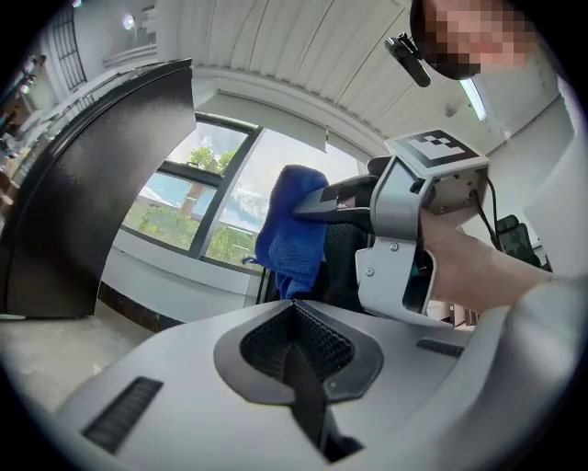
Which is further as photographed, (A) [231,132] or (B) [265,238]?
(A) [231,132]

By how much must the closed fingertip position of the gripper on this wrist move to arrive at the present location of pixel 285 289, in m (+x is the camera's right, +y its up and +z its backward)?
(-0.015, -0.002, -0.023)

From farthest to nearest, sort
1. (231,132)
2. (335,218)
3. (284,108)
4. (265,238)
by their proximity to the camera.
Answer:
(284,108), (231,132), (265,238), (335,218)

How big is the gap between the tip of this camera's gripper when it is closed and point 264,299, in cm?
7.6

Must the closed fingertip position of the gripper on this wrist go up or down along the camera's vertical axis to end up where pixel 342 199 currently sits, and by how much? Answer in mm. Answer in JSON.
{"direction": "up", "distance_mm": 83}

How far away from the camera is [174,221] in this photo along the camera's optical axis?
869 millimetres

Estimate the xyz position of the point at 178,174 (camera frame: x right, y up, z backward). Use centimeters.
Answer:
(-99.6, 52.0, -95.8)

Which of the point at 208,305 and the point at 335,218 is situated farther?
the point at 208,305

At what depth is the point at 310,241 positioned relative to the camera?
143 millimetres

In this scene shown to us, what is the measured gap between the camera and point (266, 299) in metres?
0.162

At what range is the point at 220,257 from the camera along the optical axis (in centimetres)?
92.0

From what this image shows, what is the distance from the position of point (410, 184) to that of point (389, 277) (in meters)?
0.058

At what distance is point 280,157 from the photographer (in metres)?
1.393

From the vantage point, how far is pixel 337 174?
1636 mm

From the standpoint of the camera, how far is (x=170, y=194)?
914 mm

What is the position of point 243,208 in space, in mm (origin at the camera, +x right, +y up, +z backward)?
(-405, 207, -1085)

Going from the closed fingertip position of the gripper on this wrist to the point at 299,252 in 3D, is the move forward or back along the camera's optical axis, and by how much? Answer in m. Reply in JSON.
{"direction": "forward", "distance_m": 0.027}

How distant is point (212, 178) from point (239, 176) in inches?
9.25

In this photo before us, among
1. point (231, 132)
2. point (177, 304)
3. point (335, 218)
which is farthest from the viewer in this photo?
point (231, 132)

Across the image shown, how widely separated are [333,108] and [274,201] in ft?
7.956

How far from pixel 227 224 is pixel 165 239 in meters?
0.485

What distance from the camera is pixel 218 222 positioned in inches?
38.52

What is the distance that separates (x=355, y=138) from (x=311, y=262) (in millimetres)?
2560

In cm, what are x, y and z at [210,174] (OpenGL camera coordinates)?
(-70.2, 51.0, -103.9)

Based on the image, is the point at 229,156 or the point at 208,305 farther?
the point at 229,156

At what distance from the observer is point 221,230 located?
3.205 ft

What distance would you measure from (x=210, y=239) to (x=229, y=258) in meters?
0.191
